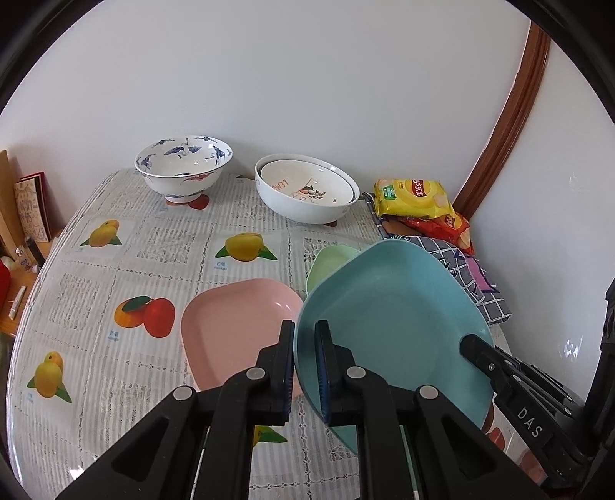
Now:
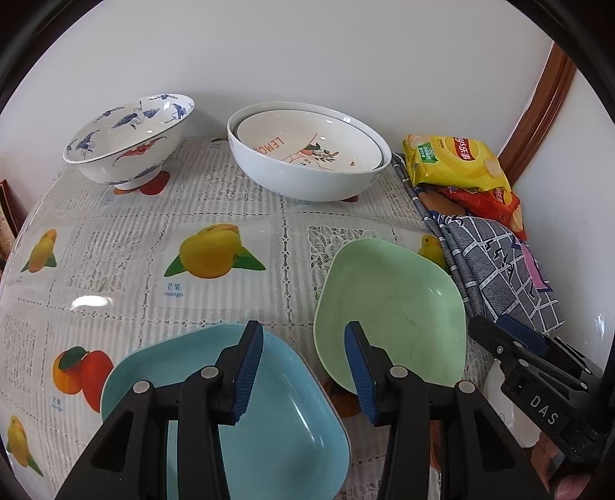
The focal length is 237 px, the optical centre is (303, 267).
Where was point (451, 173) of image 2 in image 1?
[406, 206]
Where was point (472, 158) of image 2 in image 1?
[424, 194]
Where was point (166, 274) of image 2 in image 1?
[216, 256]
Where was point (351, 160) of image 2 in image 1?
[333, 198]
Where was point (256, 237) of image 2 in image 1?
[272, 241]
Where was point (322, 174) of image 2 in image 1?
[314, 206]
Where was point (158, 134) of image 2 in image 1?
[213, 169]
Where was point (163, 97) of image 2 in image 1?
[205, 139]
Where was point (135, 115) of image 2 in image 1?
[182, 148]
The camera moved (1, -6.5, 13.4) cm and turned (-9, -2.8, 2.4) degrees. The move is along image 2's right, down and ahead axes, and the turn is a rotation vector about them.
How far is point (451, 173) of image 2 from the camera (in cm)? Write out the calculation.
Same point in image 1: (406, 206)
Lens distortion: too large to triangulate
Depth by eye ≈ 28.3 cm
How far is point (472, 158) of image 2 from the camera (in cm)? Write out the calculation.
Same point in image 1: (424, 194)
Lens distortion: too large to triangulate
Depth by eye ≈ 27.3 cm
